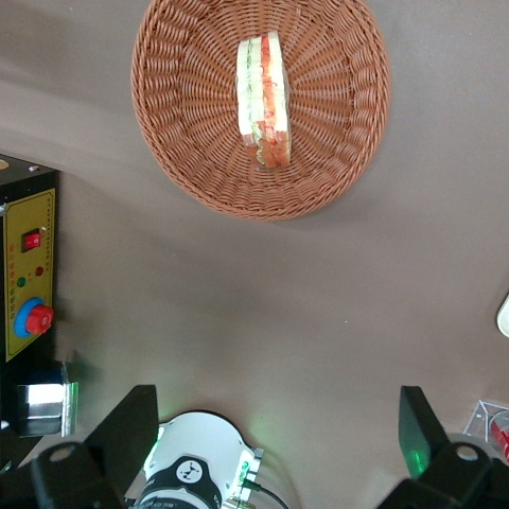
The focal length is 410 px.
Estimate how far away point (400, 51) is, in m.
0.49
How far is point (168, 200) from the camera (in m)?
0.57
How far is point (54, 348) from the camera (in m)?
0.68
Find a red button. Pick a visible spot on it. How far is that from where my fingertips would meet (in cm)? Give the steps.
Where the fingertips would meet: at (281, 391), depth ≈ 16.3 cm
Red button: at (39, 319), depth ≈ 57.4 cm
Ahead = object depth − fingertip depth = 57.4 − 16.3 = 41.1 cm
Right of the fingertips ≈ -37.1 cm
Down from the fingertips ≈ 3.1 cm
Distance = √(ahead² + right² + down²) = √(41.1² + (-37.1)² + 3.1²) = 55.5 cm
